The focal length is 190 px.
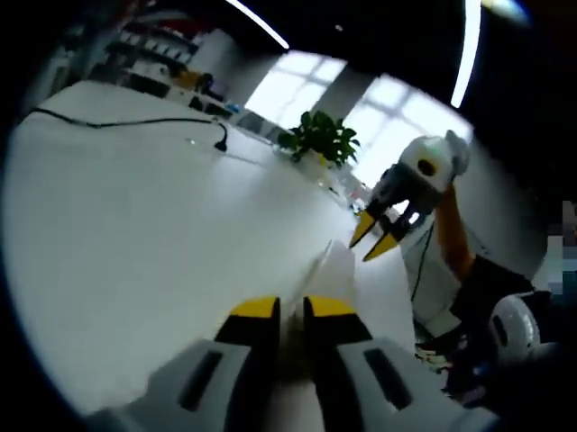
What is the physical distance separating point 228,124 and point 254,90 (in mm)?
3437

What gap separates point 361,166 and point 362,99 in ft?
3.685

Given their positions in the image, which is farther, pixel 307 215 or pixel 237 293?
pixel 307 215

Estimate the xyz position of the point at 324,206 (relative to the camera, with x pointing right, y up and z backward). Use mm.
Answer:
(99, 22, -609)

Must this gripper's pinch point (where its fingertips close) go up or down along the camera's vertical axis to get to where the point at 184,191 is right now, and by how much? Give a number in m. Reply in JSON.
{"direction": "up", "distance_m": 0.079}

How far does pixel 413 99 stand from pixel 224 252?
311.3cm

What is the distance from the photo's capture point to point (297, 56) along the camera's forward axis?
302.1 centimetres

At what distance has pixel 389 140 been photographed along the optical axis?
2.264 meters

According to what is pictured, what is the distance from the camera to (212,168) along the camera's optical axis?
1.064 feet

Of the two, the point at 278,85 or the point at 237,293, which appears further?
the point at 278,85

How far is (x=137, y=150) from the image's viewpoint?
8.13 inches

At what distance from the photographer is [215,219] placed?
0.214 m

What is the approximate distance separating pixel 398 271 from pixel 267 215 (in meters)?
0.468

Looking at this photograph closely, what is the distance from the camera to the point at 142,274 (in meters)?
0.099

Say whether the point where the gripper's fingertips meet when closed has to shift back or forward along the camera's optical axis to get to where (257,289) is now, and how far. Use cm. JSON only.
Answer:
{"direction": "forward", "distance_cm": 3.8}

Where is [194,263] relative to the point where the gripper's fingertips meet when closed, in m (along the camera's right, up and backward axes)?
(-0.083, 0.008, -0.018)

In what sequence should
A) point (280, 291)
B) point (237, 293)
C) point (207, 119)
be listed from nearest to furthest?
1. point (237, 293)
2. point (280, 291)
3. point (207, 119)

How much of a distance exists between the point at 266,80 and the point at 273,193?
425.8 centimetres

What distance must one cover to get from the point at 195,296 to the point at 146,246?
59 mm

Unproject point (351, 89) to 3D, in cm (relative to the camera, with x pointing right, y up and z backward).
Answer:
(94.3, 202.8, -250.2)

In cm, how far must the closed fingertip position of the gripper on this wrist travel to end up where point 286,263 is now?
10.3

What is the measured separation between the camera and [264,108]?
3447 millimetres

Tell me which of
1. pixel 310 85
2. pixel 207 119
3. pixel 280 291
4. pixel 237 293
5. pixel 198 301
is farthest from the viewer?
pixel 310 85

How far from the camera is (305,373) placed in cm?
10.5

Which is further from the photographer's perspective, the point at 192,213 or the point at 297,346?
the point at 192,213

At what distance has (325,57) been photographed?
2704mm

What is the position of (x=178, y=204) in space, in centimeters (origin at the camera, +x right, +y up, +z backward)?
(-13.1, 1.0, -18.8)
